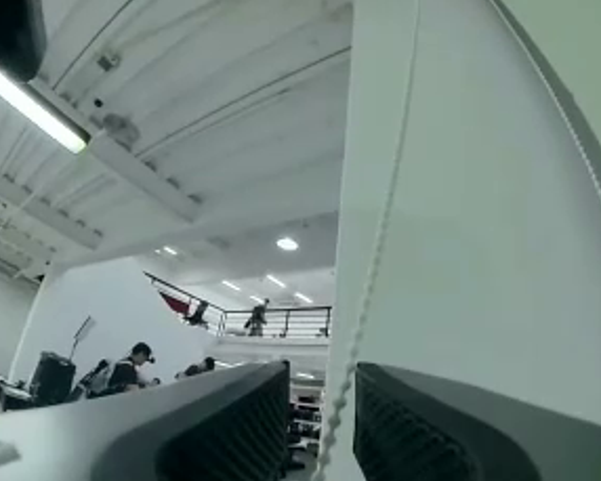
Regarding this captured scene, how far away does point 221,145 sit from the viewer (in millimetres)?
1890

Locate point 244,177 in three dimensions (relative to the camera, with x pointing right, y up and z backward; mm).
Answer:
(-386, 431, -2139)

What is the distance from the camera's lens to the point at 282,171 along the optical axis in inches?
79.29

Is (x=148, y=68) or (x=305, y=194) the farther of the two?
(x=305, y=194)

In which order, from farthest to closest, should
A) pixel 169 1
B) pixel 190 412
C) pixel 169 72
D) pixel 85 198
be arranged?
pixel 85 198, pixel 169 72, pixel 169 1, pixel 190 412

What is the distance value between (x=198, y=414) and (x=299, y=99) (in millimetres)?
1618

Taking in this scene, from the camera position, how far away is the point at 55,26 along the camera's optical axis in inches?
47.85

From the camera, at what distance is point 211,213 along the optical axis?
2.362 m

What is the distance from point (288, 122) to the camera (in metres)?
1.652

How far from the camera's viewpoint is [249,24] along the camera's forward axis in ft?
3.887

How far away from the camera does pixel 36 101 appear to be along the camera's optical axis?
1.287 meters

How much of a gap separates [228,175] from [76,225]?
2.311 m

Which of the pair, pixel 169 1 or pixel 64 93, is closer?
pixel 169 1

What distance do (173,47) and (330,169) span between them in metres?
1.093

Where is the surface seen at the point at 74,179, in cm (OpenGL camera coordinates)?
(-199.9, 50.3, -246.2)

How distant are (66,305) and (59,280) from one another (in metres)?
0.367

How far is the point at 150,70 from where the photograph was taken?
1.444 metres

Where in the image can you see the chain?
(391, 179)
